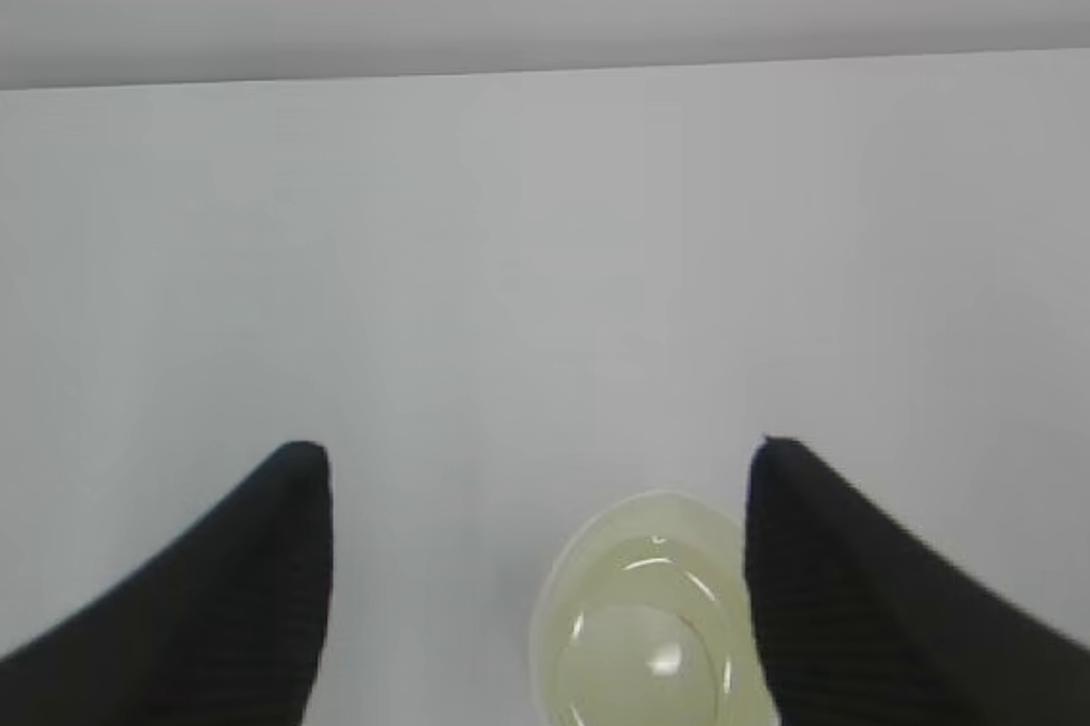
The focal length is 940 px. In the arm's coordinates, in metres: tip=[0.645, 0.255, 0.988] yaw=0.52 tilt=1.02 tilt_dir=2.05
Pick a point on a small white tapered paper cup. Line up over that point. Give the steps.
Small white tapered paper cup: pixel (653, 651)
Going straight down, the gripper lands: below the image
Gap right in the image: about 0.054 m
Gap up in the image: about 0.040 m
Image right, in the arm's axes = (cos(yaw), sin(yaw)) = (cos(0.52), sin(0.52)) = (0.868, 0.497)
Image up, in the arm's axes = (-sin(yaw), cos(yaw)) = (-0.497, 0.868)
Move = gap right * image right + gap up * image up = 0.054 * (0.868, 0.497) + 0.040 * (-0.497, 0.868) = (0.027, 0.062) m
Target = tip + move = (0.645, 0.255) + (0.027, 0.062) = (0.672, 0.317) m
Distance to move = sqrt(0.027^2 + 0.062^2) = 0.068 m
Lined up to begin with (within 0.02 m)? 0.068 >= 0.02, so no
